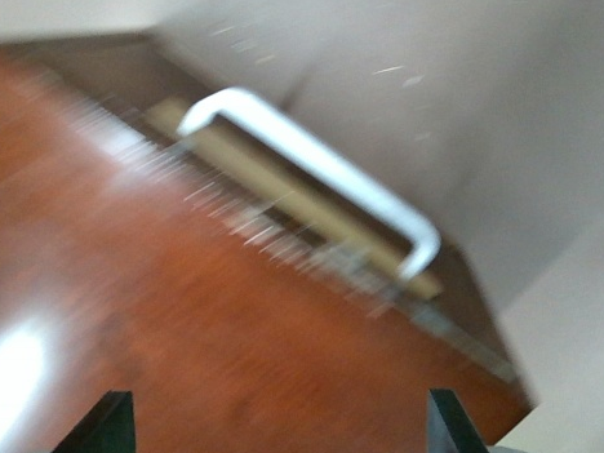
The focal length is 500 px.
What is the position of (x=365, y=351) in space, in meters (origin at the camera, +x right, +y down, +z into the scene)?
(0.035, 0.068, 0.273)

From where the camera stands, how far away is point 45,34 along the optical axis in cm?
42.9

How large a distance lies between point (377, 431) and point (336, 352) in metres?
0.062

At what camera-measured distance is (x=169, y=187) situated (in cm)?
24.6

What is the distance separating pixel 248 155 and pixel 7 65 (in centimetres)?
12.9

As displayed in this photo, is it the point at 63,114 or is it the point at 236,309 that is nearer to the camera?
the point at 63,114

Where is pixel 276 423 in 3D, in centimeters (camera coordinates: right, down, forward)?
(-1.5, 11.8, 30.0)

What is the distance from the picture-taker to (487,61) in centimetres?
40.6

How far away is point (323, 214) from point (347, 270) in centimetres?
4.6

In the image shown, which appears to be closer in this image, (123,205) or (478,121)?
(123,205)

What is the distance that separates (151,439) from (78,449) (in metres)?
0.212

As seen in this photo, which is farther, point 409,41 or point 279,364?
point 409,41

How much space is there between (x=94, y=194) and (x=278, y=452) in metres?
0.187

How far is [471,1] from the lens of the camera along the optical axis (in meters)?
0.390

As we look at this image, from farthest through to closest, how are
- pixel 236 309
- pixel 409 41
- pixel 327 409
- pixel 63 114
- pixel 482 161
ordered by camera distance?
1. pixel 482 161
2. pixel 409 41
3. pixel 327 409
4. pixel 236 309
5. pixel 63 114

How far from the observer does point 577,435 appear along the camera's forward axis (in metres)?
0.542

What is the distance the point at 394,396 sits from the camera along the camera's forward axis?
28.5 cm

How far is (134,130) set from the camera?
243 millimetres

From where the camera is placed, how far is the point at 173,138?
0.263 meters

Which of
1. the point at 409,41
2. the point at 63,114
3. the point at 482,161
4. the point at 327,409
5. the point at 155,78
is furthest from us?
the point at 482,161

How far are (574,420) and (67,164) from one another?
0.557m

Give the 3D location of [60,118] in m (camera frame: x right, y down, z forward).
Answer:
(-0.115, -0.051, 0.238)

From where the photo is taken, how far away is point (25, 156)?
0.812 ft
